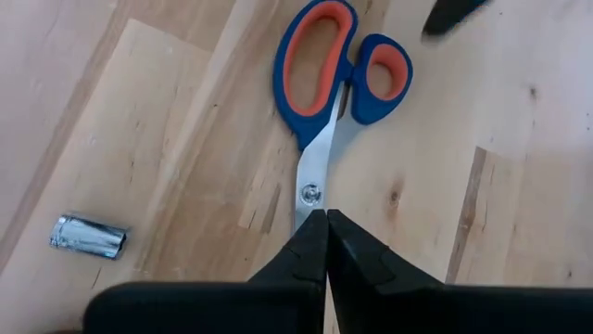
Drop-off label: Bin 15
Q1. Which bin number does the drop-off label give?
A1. The label gives bin 15.

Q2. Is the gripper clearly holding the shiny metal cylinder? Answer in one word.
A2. No

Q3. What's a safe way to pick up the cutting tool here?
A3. By the handles, avoiding the blades.

Q4. I need to know which is nearer the camera, the spot at pixel [568, 56] or the scissors at [324, 102].
A4. scissors at [324, 102]

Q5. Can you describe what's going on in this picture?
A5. A pair of scissors with blue and orange handles lies on a light wooden surface, with a small shiny metal cylinder off to the left. Dark gripper parts fill the bottom of the view, and a blurry dark shape shows at the top right.

